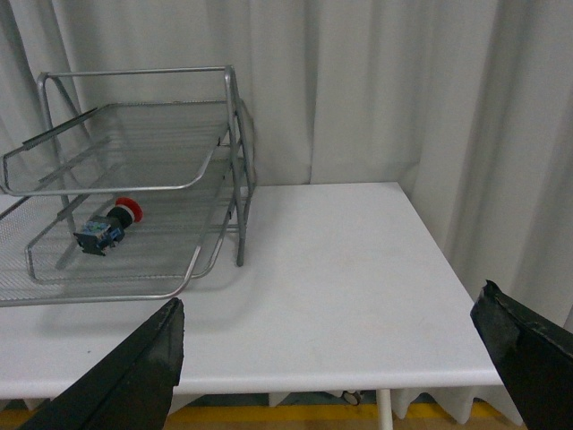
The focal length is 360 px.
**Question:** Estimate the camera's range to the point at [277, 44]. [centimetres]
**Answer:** 60.1 cm

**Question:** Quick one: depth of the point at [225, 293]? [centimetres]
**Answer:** 49.0 cm

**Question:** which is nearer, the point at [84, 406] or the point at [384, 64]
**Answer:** the point at [84, 406]

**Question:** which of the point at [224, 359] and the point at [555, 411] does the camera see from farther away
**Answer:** the point at [224, 359]

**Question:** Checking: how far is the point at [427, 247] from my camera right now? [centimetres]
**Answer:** 57.1 cm

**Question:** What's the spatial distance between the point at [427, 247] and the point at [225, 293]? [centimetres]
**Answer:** 32.6 cm

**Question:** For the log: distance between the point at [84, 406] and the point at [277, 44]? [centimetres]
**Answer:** 63.2 cm

